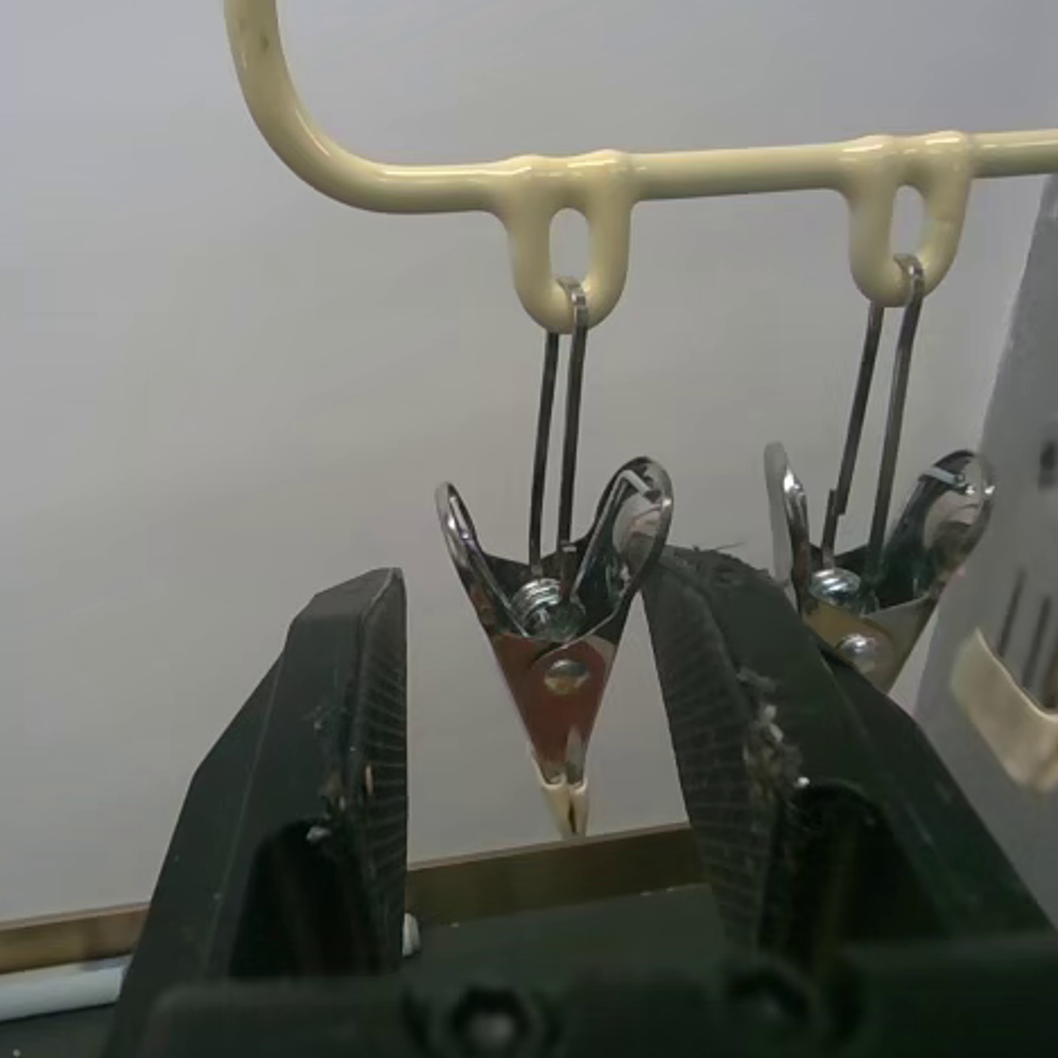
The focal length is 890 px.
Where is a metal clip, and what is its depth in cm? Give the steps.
Location: (552, 611)
Edges: (470, 599), (670, 520)
Span in pixels = sqrt((670 - 470)^2 + (599 - 520)^2) = 215 px
Actual span ≈ 2.8 cm
Distance from the camera = focal length * actual span / span in pixels = 890 * 2.8 / 215 = 11.6 cm
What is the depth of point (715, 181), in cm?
13.6
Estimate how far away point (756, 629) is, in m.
0.079
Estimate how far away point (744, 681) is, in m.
0.073
